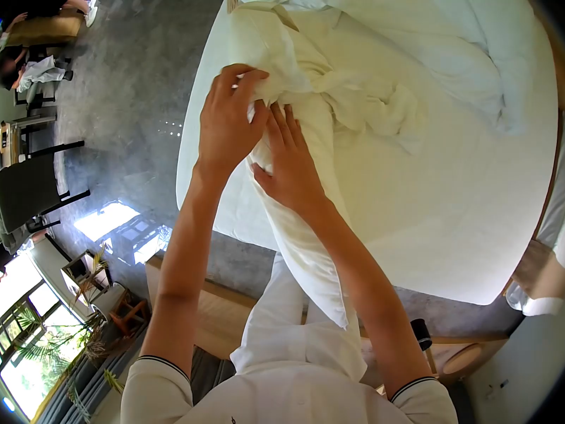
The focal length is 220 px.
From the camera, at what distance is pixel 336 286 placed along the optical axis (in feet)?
1.338

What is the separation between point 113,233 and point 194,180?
2.430 meters

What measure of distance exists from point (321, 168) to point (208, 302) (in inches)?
67.75

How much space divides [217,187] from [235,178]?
39.3 cm

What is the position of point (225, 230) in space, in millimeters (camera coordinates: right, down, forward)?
(-212, 68, 785)

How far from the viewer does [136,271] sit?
223.2 cm

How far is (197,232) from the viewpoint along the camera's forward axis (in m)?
0.315

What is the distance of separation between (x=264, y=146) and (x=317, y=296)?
1.080 feet

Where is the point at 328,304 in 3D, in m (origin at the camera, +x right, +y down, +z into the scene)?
(0.100, 0.200, 0.430)

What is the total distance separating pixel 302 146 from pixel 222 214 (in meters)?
0.478

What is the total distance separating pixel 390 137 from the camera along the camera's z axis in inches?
21.06

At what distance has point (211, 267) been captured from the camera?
168.5 cm

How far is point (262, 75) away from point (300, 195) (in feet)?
0.641

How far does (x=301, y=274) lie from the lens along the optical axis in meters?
0.468

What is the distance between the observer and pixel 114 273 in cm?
194.1

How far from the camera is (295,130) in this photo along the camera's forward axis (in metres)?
0.367

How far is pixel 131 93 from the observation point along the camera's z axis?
3.825ft

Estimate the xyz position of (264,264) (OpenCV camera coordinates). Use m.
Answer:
(-0.126, 0.373, 1.513)
